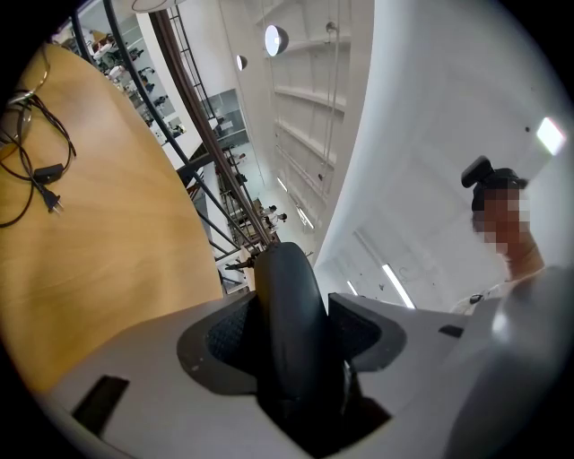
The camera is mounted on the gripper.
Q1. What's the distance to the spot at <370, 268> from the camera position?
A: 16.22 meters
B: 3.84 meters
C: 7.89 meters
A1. B

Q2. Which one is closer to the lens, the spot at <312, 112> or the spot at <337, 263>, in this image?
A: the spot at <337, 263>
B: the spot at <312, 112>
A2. B

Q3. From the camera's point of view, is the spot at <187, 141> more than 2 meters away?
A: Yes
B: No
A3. A

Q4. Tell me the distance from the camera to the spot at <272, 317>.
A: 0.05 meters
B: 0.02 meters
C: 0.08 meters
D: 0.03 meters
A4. C

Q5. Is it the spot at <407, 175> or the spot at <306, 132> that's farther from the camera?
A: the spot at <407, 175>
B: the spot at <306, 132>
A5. B

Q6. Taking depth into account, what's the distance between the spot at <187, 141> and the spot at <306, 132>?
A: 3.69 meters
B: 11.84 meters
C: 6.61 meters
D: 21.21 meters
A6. A

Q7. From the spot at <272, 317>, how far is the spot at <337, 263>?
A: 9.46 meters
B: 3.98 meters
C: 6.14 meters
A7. C

